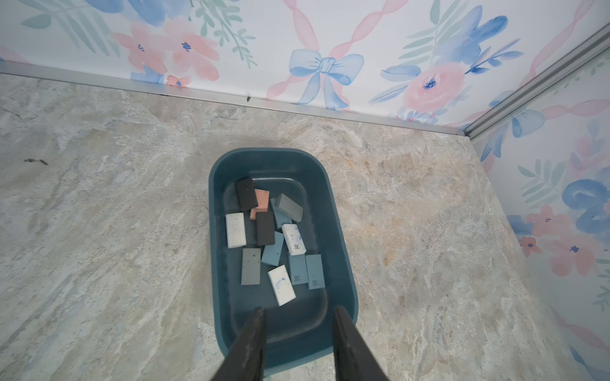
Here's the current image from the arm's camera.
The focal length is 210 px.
Question: The dark teal-blue plastic storage box @ <217, 210> sits on which side of the fingers, left or right?
Answer: That's left.

Question: left or right for the dozen erasers @ <281, 285>
Answer: Left, I think.

Question: how far till the fingertips are even with the dozen erasers @ <281, 285>
A rough figure will do.
Answer: 144 mm along the approach axis.

Question: how much further does the gripper need to advance to be level with the dark teal-blue plastic storage box @ <217, 210>
A rough figure will do.
Answer: Something like 166 mm.

